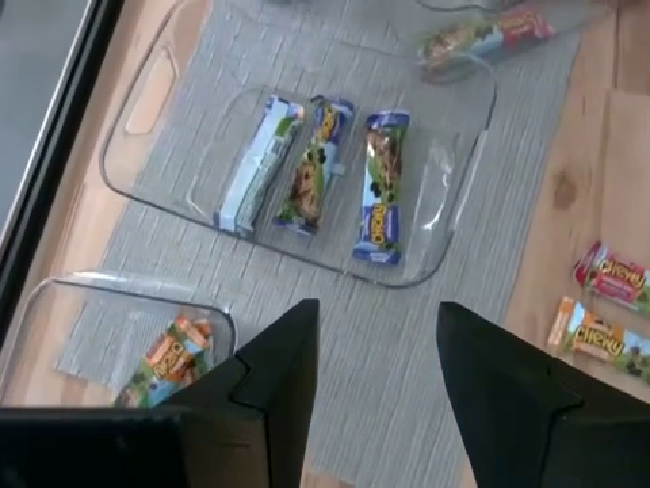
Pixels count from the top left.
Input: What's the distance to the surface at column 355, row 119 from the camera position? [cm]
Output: I'd estimate 41.1 cm.
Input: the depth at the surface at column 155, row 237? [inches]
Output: Somewhere near 16.5 in.
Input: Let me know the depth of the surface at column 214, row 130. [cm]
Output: Approximately 43.5 cm.
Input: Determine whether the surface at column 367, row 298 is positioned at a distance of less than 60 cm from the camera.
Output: yes
